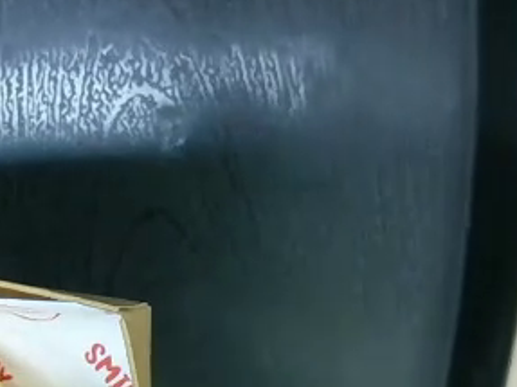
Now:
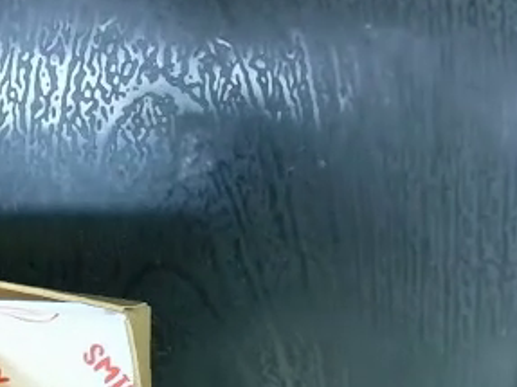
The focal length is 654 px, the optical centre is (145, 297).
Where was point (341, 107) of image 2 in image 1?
[269, 98]
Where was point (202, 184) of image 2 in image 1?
[177, 155]
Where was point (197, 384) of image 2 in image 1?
[182, 298]
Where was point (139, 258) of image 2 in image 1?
[136, 208]
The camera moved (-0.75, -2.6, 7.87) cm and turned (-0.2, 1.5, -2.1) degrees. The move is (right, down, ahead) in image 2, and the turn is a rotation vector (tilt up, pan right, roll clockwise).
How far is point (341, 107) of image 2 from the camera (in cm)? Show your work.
Same point in image 1: (269, 98)
Lens distortion: too large to triangulate
Depth by eye ~ 16.2 cm
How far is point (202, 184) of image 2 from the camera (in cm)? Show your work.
Same point in image 1: (177, 155)
Lens distortion: small
Without the rotation = (177, 155) rotated by (0.2, -1.5, 2.1) degrees = (165, 154)
Shift in x = 165 - 202 = -37 px
Pixels from centre = 165 - 145 = 20 px
Depth = (focal length * move right - pixels from centre * move ahead) / shift = (654 * (-0.75) - 20 * 7.87) / (-37) = (-490.5 - 157.4) / (-37) = -647.9 / (-37) = 17.5 cm
